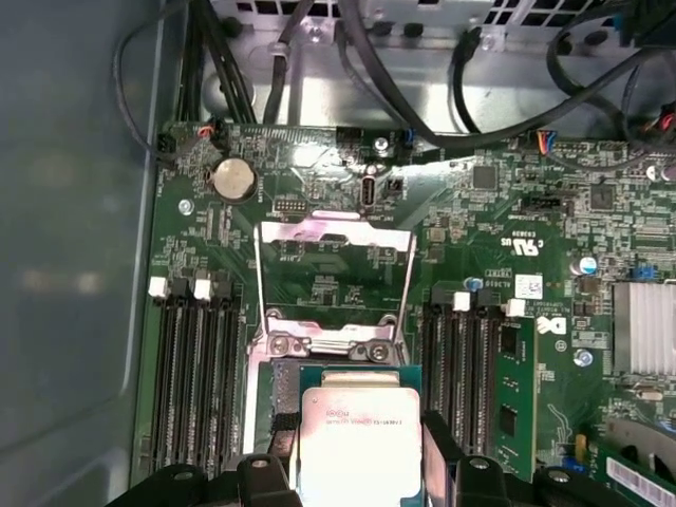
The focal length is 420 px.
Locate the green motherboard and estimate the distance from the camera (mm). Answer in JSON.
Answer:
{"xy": [508, 254], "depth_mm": 203}

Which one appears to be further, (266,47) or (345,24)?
(266,47)

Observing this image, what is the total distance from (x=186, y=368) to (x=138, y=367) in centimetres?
2.4

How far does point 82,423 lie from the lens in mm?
161

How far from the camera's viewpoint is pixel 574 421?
195 millimetres

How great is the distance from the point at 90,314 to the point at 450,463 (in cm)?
14.2

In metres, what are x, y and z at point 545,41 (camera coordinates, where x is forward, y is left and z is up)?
(0.228, -0.115, 0.119)

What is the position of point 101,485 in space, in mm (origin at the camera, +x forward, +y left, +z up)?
(180, 102, -99)

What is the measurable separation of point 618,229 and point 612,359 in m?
0.063

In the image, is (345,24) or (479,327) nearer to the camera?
(345,24)

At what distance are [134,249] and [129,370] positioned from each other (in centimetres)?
5.6

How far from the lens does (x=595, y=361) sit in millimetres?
198

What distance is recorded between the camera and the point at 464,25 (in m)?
0.220

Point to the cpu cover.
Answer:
[336, 229]

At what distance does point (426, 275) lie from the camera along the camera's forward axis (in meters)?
0.202

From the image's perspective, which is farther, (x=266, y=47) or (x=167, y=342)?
(x=266, y=47)

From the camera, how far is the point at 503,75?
225 mm

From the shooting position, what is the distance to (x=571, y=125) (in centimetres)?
22.0

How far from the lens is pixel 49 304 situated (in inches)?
5.53
